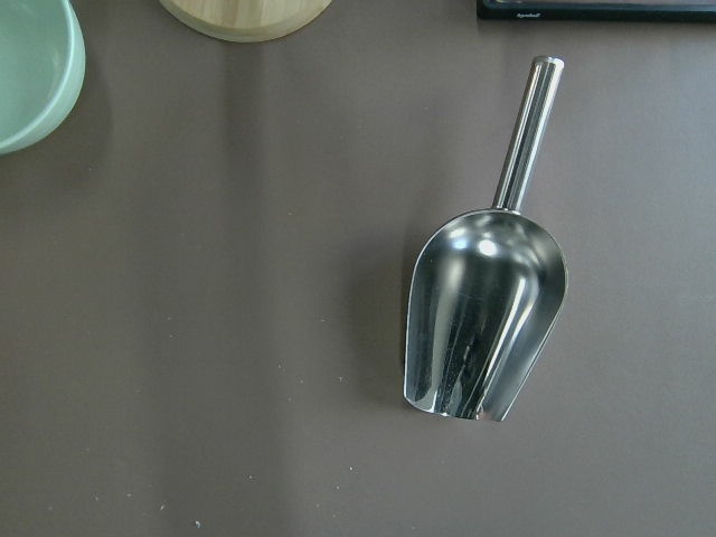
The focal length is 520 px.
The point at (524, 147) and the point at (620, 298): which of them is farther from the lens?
The point at (620, 298)
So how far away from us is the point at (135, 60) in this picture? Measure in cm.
35.3 cm
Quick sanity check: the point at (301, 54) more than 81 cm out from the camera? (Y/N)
N
